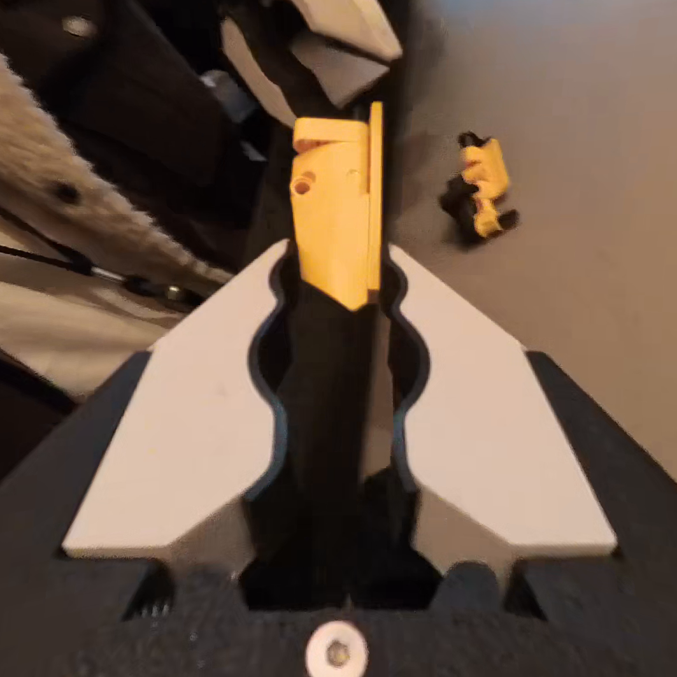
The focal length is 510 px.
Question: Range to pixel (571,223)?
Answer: 17.7 cm.

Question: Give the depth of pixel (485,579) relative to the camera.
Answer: 6.1 cm.

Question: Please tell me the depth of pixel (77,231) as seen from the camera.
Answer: 28.9 cm.

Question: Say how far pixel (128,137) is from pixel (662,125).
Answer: 28.5 cm.

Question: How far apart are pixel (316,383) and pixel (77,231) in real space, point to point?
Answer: 17.5 cm.

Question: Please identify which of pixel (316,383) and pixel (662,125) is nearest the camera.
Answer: Pixel (662,125).

